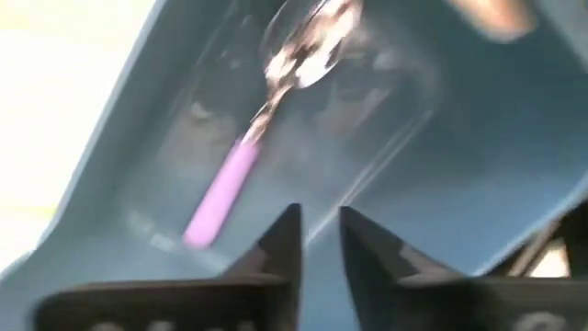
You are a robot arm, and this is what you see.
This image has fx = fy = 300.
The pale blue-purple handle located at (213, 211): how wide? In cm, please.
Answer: 1.6 centimeters
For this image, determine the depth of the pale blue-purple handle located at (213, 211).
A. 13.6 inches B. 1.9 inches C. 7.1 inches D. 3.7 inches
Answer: C
